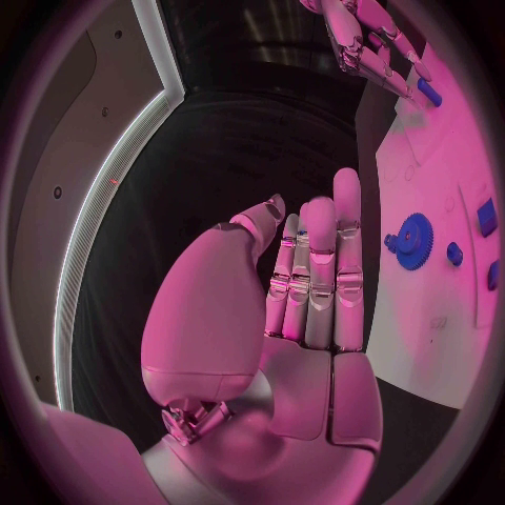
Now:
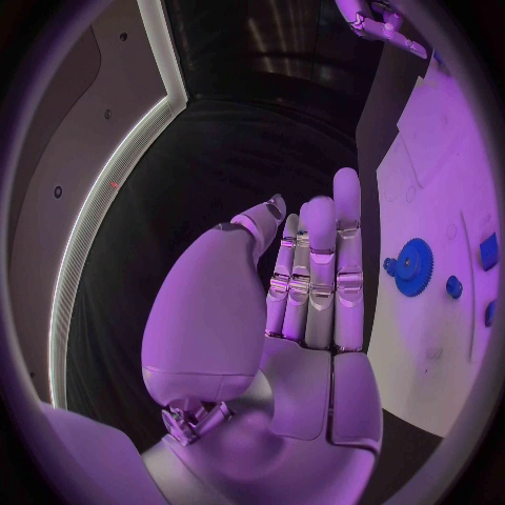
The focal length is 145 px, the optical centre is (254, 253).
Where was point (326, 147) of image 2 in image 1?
[325, 135]
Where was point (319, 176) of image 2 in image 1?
[319, 163]
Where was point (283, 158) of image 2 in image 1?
[282, 146]
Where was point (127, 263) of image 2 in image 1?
[130, 258]
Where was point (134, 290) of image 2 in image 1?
[137, 285]
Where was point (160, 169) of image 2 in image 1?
[159, 164]
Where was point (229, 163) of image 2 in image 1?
[229, 153]
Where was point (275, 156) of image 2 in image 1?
[274, 144]
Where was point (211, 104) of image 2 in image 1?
[209, 96]
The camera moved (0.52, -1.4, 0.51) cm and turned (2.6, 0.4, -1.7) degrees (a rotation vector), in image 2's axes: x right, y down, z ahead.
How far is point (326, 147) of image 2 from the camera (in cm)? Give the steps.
Match in image 1: (325, 135)
Lens distortion: too large to triangulate
Estimated depth ≈ 78.2 cm
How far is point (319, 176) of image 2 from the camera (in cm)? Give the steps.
Match in image 1: (319, 163)
Lens distortion: too large to triangulate
Estimated depth ≈ 70.8 cm
